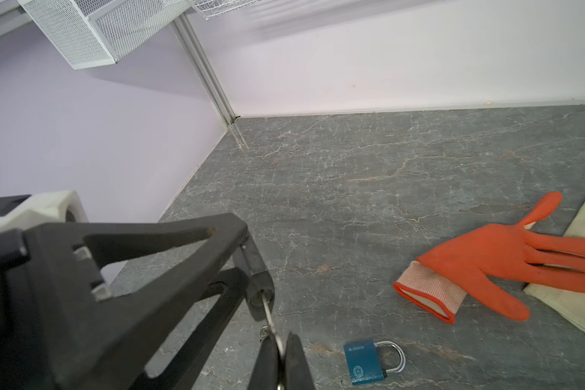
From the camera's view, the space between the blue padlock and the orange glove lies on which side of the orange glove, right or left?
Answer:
left
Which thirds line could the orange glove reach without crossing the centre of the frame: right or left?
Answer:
right
